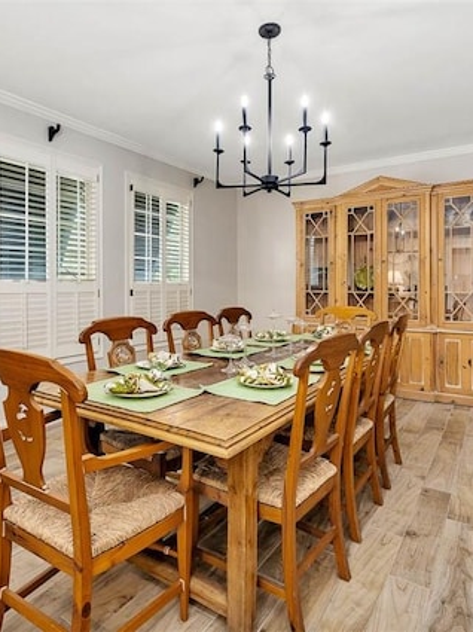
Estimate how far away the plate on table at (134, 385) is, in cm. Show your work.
Endpoints: (105, 385), (170, 385)
Real size ~ 26.3 cm
Size in the image = 170 - 105 = 65 px
Focal length ~ 440 px
Depth = focal length * real size / size in the image = 440 * 26.3 / 65 = 178.0 cm
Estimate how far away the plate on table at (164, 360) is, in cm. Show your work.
Endpoints: (137, 361), (185, 364)
Real size ~ 25.7 cm
Size in the image = sqrt((185 - 137)**2 + (364 - 361)**2) = 48 px
Depth = focal length * real size / size in the image = 440 * 25.7 / 48 = 235.6 cm
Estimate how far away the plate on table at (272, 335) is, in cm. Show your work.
Endpoints: (254, 336), (287, 337)
Real size ~ 25.6 cm
Size in the image = sqrt((287 - 254)**2 + (337 - 336)**2) = 33 px
Depth = focal length * real size / size in the image = 440 * 25.6 / 33 = 341.3 cm
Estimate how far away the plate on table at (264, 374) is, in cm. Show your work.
Endpoints: (237, 376), (292, 376)
Real size ~ 24.5 cm
Size in the image = 292 - 237 = 55 px
Depth = focal length * real size / size in the image = 440 * 24.5 / 55 = 196.0 cm
